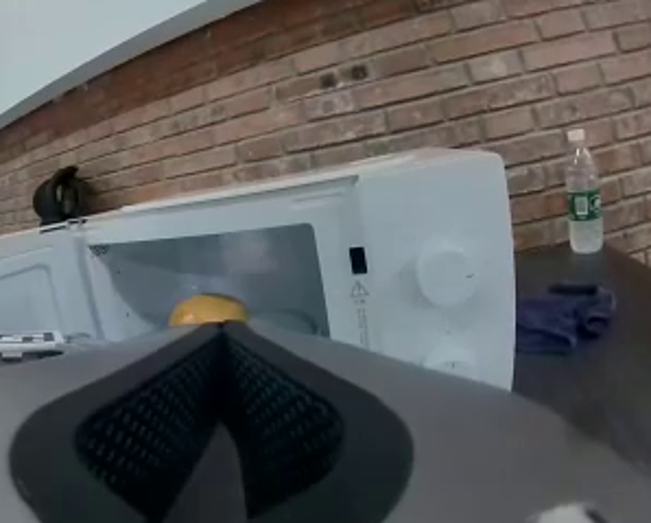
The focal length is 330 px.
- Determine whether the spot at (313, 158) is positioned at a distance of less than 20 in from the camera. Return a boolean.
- False
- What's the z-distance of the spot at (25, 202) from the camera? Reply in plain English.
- The camera is separated from the spot at (25, 202) by 38.9 in.
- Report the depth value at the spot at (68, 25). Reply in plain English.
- The range from the camera to the spot at (68, 25) is 23.2 in.
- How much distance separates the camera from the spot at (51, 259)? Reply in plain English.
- Seen from the camera, the spot at (51, 259) lies at a depth of 11.5 in.
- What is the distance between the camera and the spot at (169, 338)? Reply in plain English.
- The spot at (169, 338) sits 3.9 in from the camera.
